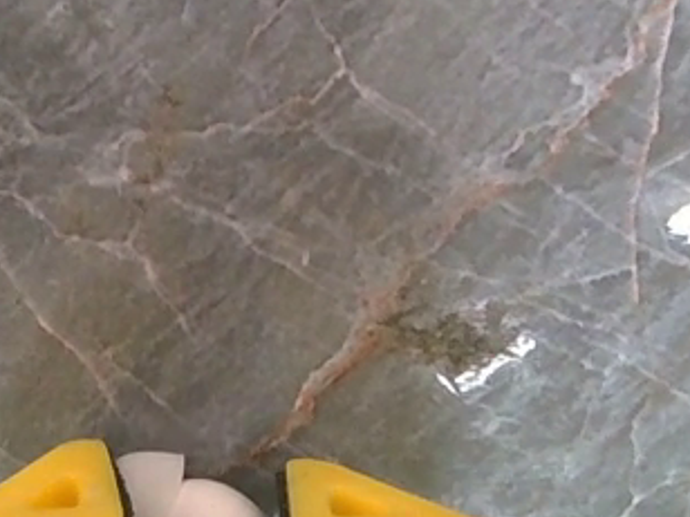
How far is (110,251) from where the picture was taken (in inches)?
3.45

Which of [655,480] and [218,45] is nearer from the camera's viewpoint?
[218,45]

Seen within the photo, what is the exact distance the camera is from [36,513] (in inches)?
2.97

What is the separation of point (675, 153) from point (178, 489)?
0.197 feet

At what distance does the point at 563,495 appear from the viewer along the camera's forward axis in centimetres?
10.4

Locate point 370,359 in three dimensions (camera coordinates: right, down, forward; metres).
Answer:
(0.002, 0.010, 0.095)

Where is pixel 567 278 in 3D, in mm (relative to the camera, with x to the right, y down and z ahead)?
(23, 2, 95)

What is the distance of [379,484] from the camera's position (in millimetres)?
86

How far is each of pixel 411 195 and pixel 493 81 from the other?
0.045 ft

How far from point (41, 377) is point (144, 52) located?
0.037 m

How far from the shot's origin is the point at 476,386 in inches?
3.87

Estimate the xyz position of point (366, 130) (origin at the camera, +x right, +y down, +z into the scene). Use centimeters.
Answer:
(0.2, -1.3, 8.7)

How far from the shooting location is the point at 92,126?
83mm

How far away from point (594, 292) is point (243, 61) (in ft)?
0.143

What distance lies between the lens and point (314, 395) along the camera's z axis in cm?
9.6

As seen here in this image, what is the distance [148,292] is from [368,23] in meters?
0.035

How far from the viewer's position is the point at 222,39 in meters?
0.081

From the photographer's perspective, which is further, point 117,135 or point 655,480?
point 655,480

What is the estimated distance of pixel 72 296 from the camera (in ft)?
0.292

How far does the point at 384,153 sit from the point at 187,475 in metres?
0.042
